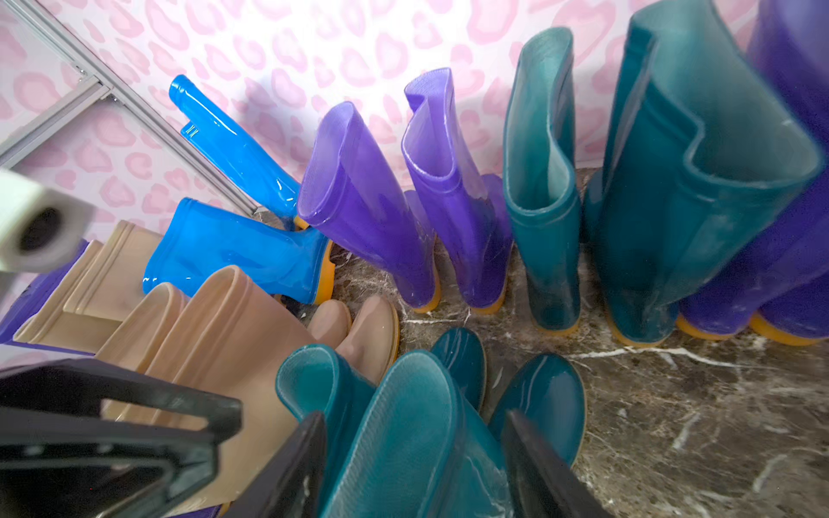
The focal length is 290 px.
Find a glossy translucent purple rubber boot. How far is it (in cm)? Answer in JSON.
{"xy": [732, 295], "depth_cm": 23.9}
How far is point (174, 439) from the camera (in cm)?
10.8
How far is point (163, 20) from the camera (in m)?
0.516
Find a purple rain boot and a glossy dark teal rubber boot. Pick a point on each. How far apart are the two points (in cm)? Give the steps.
Purple rain boot: pixel (462, 197), depth ≈ 22.4 cm
Glossy dark teal rubber boot: pixel (539, 130), depth ≈ 18.9 cm
Gap in the image plane ≈ 5.5 cm
Depth gap = 22.4 − 18.9 = 3.5 cm
Total distance = √(gap in the image plane² + depth gap²) = √(5.5² + 3.5²) = 6.5 cm
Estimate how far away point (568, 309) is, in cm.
31.5
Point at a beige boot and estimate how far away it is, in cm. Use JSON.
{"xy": [108, 294], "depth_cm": 40.8}
